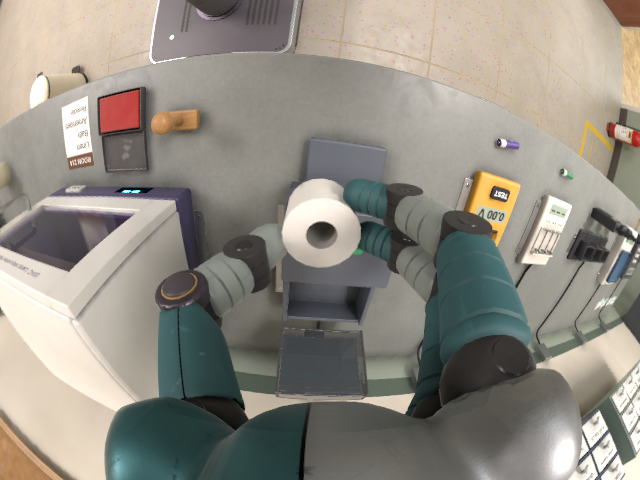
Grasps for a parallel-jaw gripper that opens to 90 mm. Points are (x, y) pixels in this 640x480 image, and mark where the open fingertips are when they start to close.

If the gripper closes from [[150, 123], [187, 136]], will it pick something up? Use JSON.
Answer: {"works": true}

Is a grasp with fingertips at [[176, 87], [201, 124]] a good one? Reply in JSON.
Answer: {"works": false, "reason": "misses"}

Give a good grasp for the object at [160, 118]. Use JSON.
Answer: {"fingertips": [[168, 104], [171, 140]]}

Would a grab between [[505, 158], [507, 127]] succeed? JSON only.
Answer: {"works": true}

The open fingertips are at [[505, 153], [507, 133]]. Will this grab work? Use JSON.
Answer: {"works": true}

